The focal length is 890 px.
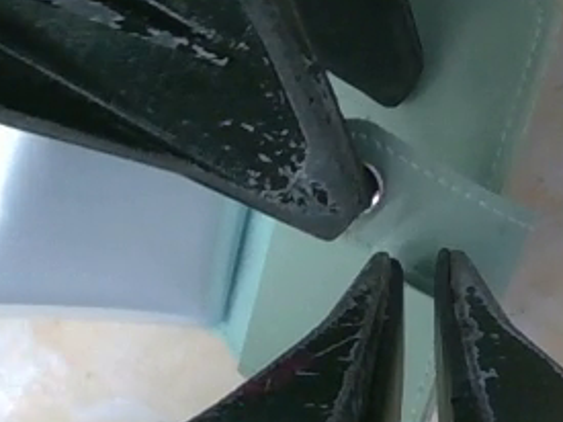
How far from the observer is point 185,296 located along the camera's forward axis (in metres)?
0.232

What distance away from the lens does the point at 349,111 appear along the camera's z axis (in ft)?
0.607

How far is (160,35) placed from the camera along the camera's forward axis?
127mm

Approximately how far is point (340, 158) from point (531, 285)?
9.3 centimetres

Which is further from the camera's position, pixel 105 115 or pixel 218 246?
pixel 218 246

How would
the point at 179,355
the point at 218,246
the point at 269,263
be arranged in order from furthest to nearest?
1. the point at 179,355
2. the point at 218,246
3. the point at 269,263

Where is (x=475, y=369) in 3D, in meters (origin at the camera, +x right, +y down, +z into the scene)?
(0.021, 0.017, 0.093)

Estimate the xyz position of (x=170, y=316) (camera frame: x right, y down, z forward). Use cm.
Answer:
(-2.6, 2.6, 23.4)

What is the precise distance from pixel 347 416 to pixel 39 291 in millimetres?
161

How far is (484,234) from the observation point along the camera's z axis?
15.8 cm

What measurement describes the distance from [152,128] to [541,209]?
104 mm

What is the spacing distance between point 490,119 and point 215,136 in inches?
2.24

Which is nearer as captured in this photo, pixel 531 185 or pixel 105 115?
pixel 105 115

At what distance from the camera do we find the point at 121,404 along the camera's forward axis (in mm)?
257

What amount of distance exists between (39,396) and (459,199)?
15.5 centimetres

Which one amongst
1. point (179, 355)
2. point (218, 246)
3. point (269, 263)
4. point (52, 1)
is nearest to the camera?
point (52, 1)

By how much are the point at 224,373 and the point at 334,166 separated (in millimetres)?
120

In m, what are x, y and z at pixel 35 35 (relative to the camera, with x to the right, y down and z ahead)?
(-0.036, -0.026, 0.138)

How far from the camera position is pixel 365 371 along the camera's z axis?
0.320 ft

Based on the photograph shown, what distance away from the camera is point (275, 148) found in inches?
5.43

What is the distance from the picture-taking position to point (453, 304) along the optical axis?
117mm

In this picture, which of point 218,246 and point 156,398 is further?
point 156,398

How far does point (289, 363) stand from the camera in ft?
0.321
